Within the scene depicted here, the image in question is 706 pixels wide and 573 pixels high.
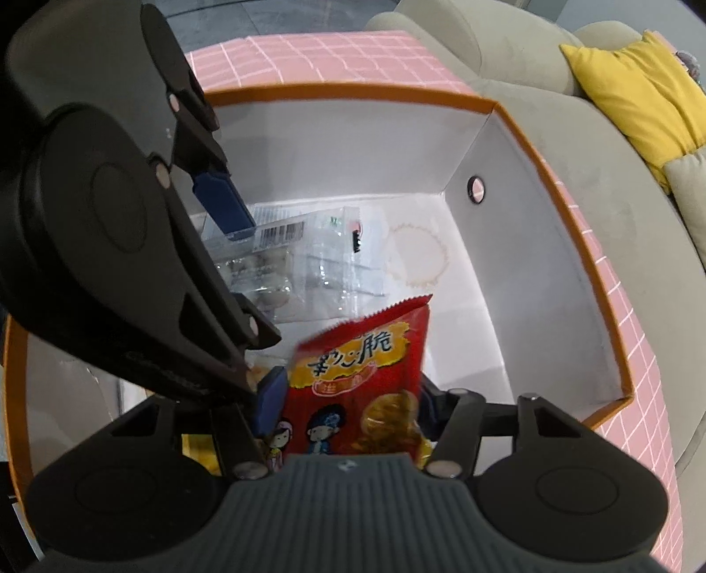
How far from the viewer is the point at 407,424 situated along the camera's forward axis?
0.106 m

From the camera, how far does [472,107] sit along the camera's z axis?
18.6 centimetres

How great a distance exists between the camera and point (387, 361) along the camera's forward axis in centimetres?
13.1

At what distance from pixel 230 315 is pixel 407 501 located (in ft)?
0.238

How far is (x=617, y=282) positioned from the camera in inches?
11.77

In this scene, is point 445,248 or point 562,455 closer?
point 562,455

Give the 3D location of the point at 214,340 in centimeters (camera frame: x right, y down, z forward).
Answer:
(-3.5, 1.1, 8.0)

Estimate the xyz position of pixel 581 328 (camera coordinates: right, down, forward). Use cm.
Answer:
(13.3, 1.8, 15.5)

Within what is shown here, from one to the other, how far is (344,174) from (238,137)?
3.46 inches

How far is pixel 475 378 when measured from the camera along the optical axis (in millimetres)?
225

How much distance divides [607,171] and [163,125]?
1.915ft

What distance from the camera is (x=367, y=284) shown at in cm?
23.9

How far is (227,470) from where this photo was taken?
55 millimetres

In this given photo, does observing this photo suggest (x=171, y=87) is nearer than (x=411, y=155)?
Yes

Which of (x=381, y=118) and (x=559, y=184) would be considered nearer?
(x=381, y=118)

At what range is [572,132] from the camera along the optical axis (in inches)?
16.26

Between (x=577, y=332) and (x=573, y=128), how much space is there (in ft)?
1.582

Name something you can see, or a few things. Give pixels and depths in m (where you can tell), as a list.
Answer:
- grey sofa (551, 110): 0.433 m
- yellow cushion (640, 88)
- red snack bag (366, 366): 0.136 m
